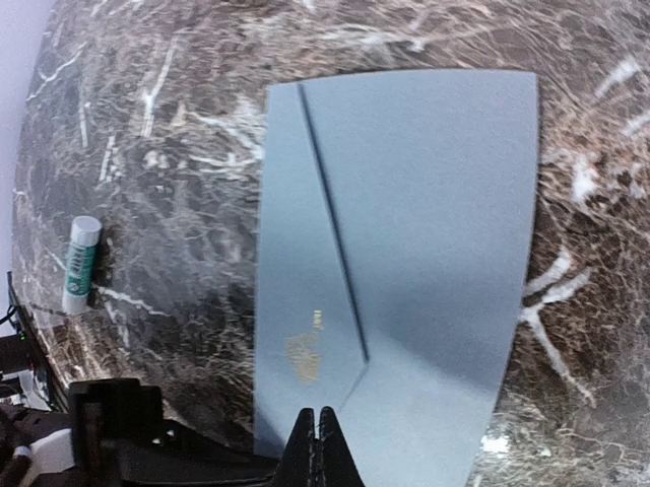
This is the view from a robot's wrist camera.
Input: Let me know the depth of pixel x=381, y=169. Round it. Spell it out.
Output: Thirteen centimetres.
Input: What's the distance from my viewpoint to pixel x=392, y=448? Round it. Spell it out.
Output: Thirteen centimetres.
Input: Along the viewing direction, how far away is pixel x=354, y=131? Round it. Spell it out.
Output: Thirteen centimetres.
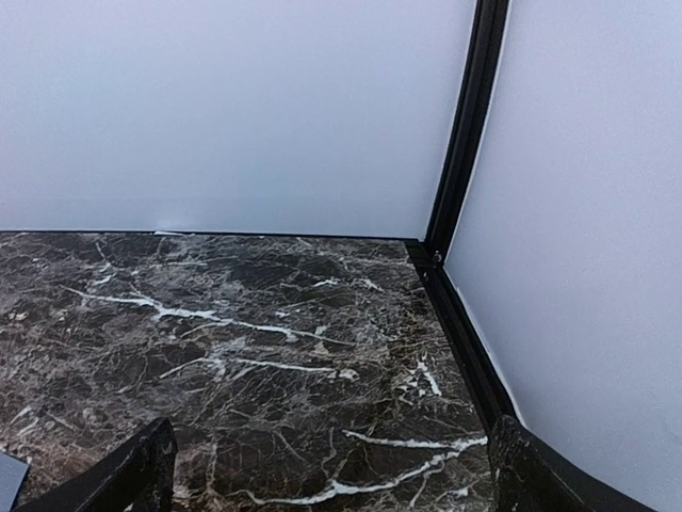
Input: Let me know the depth of pixel x=81, y=153. Round it. Spell it out.
Output: Forty centimetres.
Input: What's the distance from my viewpoint to pixel x=321, y=89? Round it. Spell it out.
Output: Forty centimetres.
Input: Along the viewing direction, how far away is pixel x=526, y=331? Round it. Spell it out.
Output: Thirty-three centimetres.
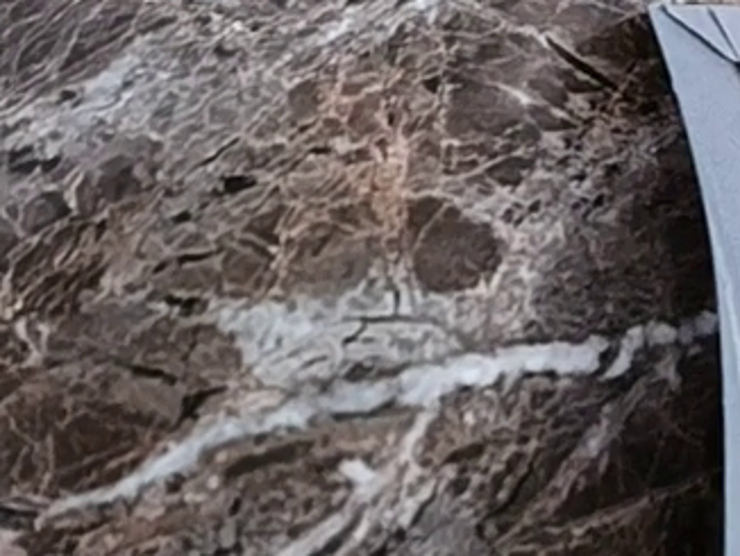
Input: Let me know the depth of pixel x=157, y=100. Round it. Spell it out.
Output: Twelve centimetres.
Input: What's the distance from my viewpoint to pixel x=241, y=432? Round it. Spell it out.
Output: Eleven centimetres.
Input: Along the viewing direction, how far away is pixel x=284, y=337? Round it. Spell it out.
Output: Eleven centimetres.
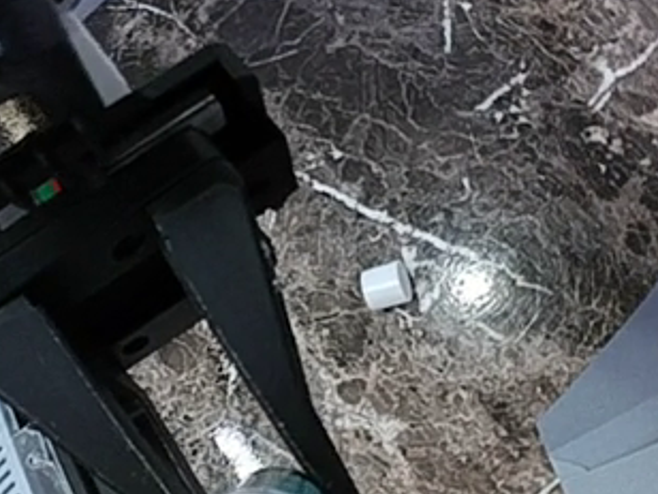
Input: Let me know the depth of pixel x=535, y=450. Round it. Spell it out.
Output: Thirty-five centimetres.
Input: What's the distance from my viewpoint to pixel x=223, y=54? Round it. Spell it out.
Output: Sixteen centimetres.
Input: Along the viewing direction, how far away is pixel x=368, y=50? Round it. Spell it out.
Output: Fifty-one centimetres.
